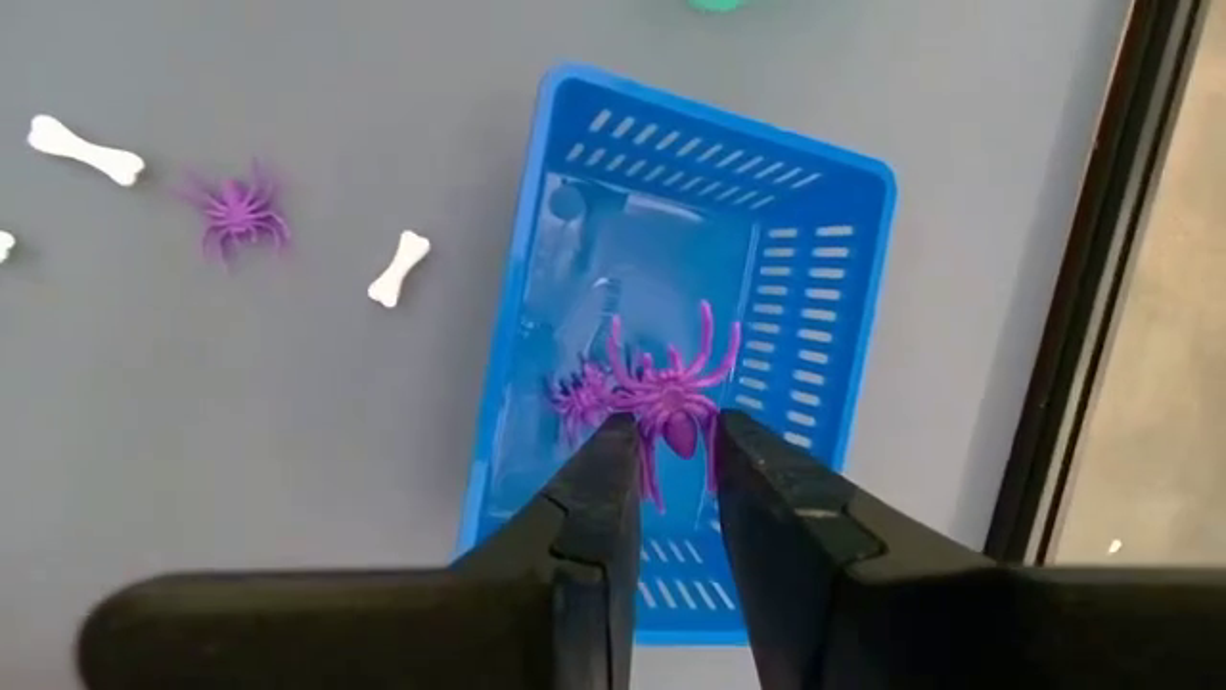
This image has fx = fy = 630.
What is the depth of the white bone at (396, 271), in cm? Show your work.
Actual size ≈ 2.4 cm
Endpoints: (379, 301), (419, 235)
Size in the image = √((419 − 379)² + (301 − 235)²) = 77 px
Distance = focal length × actual size / size in the image = 630 × 2.4 / 77 = 19.6 cm
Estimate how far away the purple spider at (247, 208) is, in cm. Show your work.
Actual size ≈ 2.1 cm
Endpoints: (205, 220), (277, 200)
Size in the image = √((277 − 205)² + (220 − 200)²) = 75 px
Distance = focal length × actual size / size in the image = 630 × 2.1 / 75 = 17.6 cm
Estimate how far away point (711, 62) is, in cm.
22.8
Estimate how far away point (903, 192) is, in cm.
26.1
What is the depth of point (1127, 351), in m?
0.345
